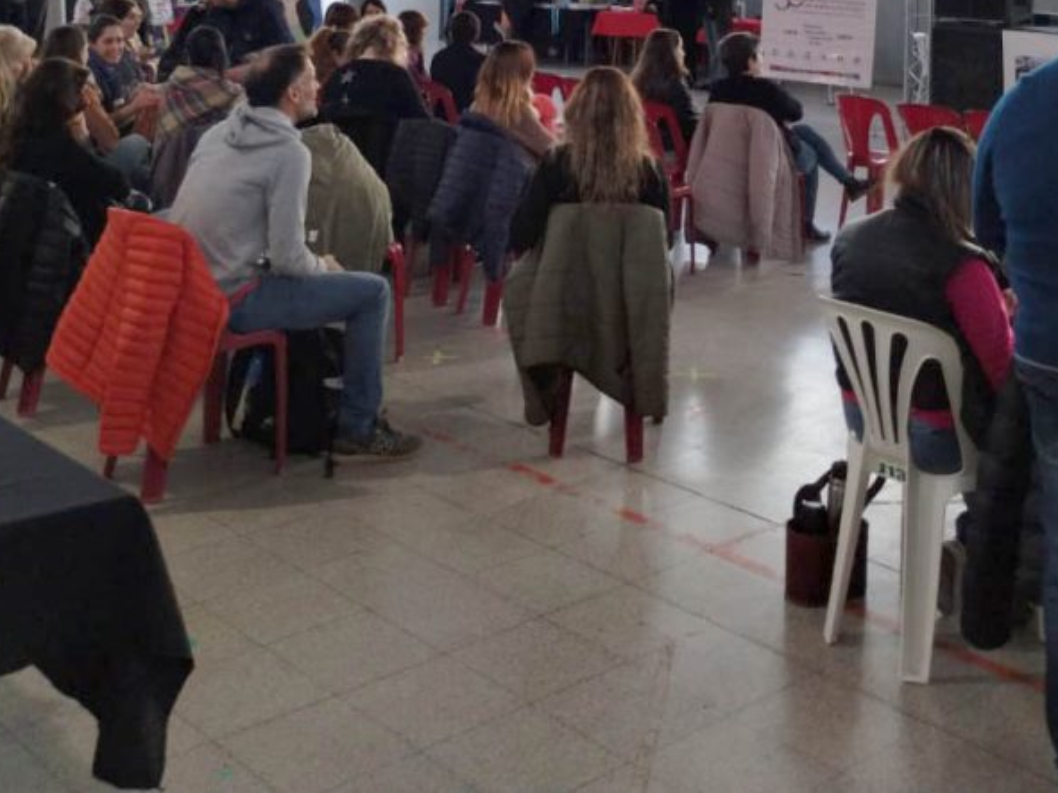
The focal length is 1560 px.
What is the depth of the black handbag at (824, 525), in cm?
351.0
